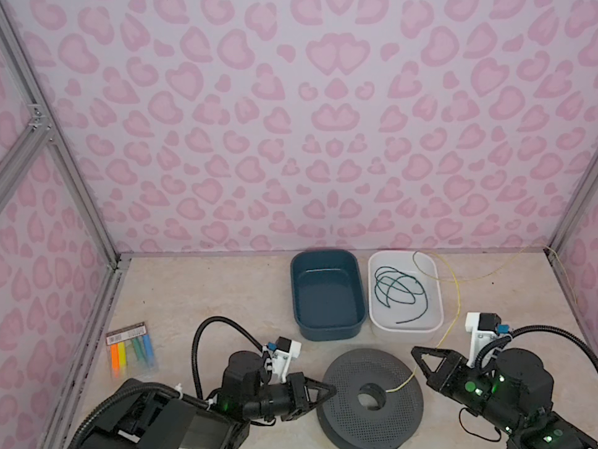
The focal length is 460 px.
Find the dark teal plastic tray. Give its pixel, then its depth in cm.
(327, 283), 117.4 cm
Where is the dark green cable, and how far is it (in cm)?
(374, 277), 113.3 cm
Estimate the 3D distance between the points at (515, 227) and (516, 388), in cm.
74.1
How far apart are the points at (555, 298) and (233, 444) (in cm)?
88.7
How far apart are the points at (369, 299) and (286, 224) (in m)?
0.313
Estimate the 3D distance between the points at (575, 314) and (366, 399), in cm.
61.1
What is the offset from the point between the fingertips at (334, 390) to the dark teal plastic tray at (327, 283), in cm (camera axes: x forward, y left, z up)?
29.6, 0.3, 20.9
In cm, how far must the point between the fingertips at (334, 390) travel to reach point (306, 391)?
6.4
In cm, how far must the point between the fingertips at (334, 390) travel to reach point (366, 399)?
10.4
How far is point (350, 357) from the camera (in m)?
0.915
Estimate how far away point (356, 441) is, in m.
0.840
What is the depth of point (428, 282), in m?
1.151
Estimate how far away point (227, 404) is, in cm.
75.9
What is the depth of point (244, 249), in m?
1.254
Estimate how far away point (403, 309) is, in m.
1.103
